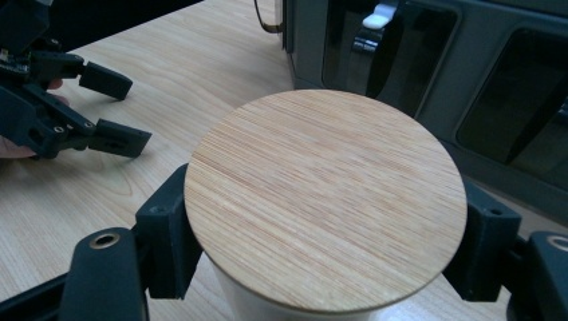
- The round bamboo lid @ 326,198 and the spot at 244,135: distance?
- 31 mm
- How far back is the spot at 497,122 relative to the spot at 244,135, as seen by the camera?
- 70 mm
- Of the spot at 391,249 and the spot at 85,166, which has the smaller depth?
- The spot at 391,249
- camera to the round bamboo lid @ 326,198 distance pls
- 68 mm
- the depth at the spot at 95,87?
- 245 mm
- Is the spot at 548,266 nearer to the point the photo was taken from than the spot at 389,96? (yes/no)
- Yes
